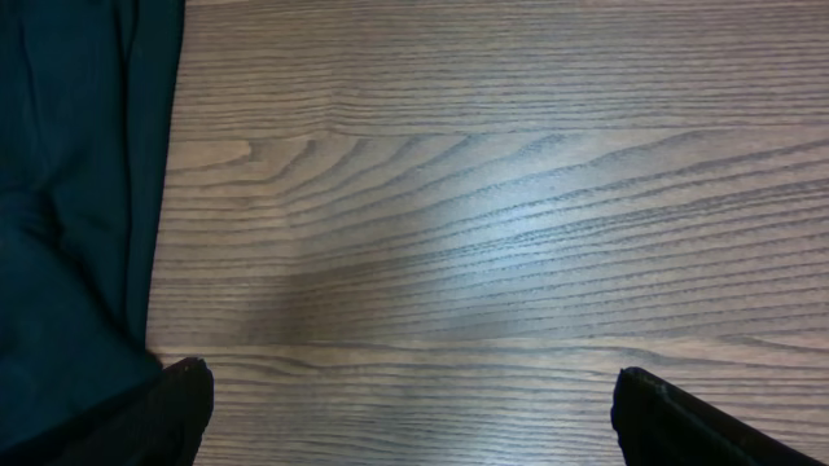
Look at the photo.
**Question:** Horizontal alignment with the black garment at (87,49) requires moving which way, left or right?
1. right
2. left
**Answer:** 2. left

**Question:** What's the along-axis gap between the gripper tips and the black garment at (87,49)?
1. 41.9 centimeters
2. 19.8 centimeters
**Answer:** 2. 19.8 centimeters

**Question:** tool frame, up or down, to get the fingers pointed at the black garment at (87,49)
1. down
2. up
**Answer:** 2. up

